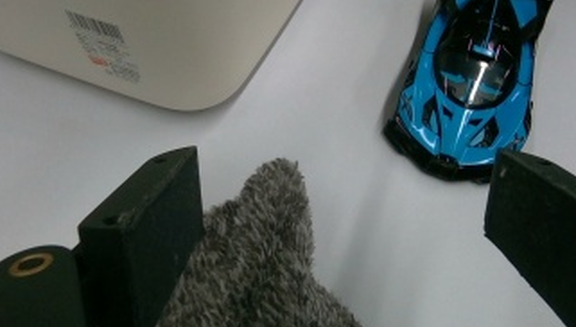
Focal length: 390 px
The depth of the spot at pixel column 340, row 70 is 0.235 m.
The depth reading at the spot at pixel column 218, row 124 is 0.213 m.
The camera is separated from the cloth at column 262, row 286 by 0.127 m.
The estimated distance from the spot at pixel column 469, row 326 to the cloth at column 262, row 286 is 0.095 m.
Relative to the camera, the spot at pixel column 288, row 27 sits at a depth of 0.254 m.
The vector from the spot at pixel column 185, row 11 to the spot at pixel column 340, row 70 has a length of 0.115 m.
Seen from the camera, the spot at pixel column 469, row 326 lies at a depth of 0.162 m.
